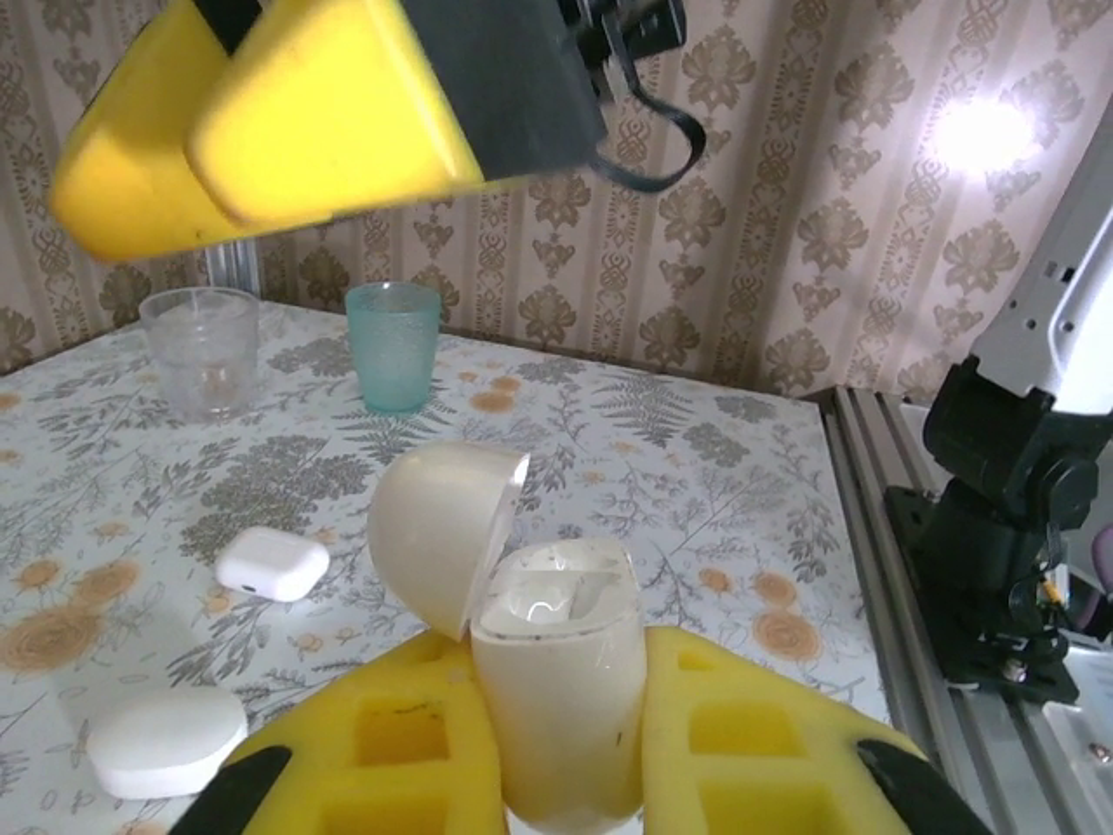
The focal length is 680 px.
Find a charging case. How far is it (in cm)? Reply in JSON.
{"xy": [275, 564], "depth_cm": 38.0}
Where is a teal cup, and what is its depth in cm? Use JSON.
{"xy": [395, 345], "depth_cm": 54.5}
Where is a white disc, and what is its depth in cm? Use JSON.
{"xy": [166, 741], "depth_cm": 27.6}
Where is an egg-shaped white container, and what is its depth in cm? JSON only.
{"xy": [553, 663], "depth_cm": 6.9}
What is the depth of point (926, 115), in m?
0.612
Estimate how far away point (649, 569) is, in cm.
44.1
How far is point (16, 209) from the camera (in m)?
0.577
